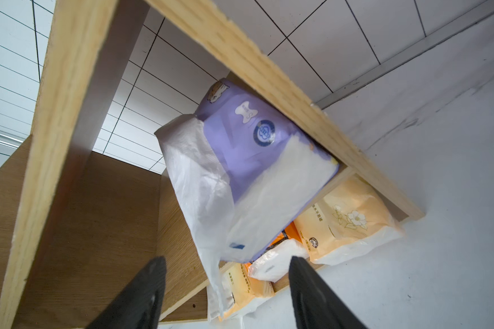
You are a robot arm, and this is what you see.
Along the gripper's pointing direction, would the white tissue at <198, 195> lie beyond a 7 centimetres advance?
no
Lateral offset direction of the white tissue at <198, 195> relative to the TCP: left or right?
Left, that's it.
